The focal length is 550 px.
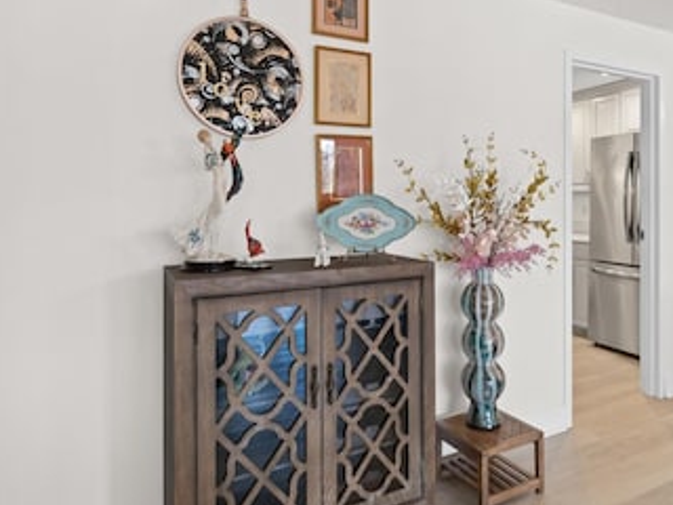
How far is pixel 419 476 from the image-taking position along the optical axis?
200 cm

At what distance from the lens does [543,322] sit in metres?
2.69

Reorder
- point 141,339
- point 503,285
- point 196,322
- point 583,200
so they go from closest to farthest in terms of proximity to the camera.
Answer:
point 196,322 → point 141,339 → point 503,285 → point 583,200

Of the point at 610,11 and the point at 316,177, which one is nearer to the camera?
the point at 316,177

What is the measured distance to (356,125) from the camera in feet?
7.19

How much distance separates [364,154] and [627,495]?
1756 millimetres

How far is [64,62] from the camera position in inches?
72.6

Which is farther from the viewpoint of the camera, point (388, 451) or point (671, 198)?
point (671, 198)

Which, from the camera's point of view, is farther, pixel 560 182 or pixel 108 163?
pixel 560 182

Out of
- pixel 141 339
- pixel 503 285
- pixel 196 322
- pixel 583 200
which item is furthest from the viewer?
pixel 583 200

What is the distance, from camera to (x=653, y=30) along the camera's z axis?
2.84 metres

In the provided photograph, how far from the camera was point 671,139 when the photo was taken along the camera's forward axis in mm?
2967

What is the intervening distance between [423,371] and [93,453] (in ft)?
3.55

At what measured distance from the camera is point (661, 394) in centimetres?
308

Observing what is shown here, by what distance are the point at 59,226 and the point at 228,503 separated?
0.98m

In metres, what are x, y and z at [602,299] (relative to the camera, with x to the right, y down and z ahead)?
(2.09, 0.37, 4.01)

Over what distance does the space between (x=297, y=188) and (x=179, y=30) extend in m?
0.67

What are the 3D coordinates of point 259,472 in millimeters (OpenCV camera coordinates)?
(-204, 647, 1795)

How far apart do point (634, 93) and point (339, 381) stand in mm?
3302

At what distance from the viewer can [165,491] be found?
2.04m

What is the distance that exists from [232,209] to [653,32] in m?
2.62

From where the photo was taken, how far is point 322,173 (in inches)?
84.8

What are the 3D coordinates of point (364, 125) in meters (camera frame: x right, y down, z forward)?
(0.13, -0.52, 2.21)
